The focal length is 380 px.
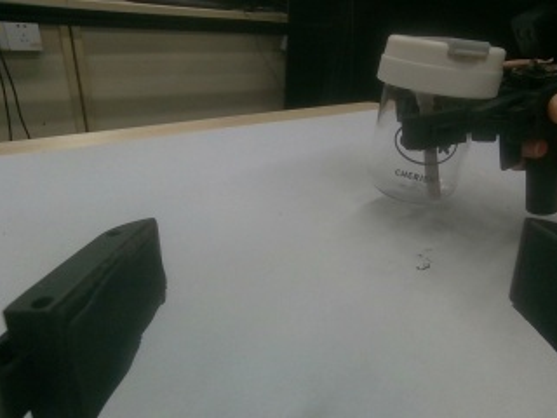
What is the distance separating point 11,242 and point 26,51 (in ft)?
4.061

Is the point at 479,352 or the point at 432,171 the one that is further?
the point at 432,171

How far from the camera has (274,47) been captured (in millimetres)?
1738

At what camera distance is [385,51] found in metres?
0.263

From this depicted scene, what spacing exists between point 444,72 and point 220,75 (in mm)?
1543

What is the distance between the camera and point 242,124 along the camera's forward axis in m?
0.559

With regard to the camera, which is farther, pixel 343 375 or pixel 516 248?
pixel 516 248

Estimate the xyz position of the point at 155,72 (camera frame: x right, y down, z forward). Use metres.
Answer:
(-0.474, -0.530, 1.488)

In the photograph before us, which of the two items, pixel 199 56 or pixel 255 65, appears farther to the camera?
pixel 255 65

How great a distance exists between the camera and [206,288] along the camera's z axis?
8.85 inches

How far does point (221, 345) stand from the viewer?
0.619 ft

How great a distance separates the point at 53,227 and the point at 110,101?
1.326 m

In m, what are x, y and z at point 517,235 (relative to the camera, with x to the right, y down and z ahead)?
(0.199, 0.022, 0.302)

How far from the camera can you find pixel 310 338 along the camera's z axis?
19.6cm

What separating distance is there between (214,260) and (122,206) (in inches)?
3.96

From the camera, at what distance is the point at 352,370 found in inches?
7.11

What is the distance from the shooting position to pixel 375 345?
0.194m

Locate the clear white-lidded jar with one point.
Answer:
(432, 74)
